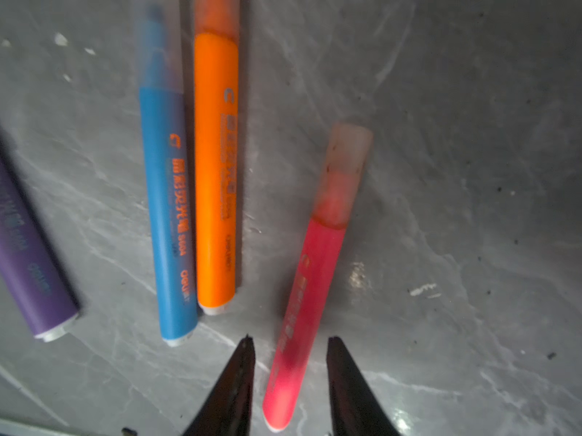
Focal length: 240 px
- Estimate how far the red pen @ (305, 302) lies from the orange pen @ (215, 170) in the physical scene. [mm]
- 60 mm
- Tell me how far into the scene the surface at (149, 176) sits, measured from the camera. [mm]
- 90 mm
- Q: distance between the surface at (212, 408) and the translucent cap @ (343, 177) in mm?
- 76 mm
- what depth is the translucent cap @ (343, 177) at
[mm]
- 91 mm
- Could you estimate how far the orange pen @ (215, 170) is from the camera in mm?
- 89 mm
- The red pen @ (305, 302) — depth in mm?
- 102 mm
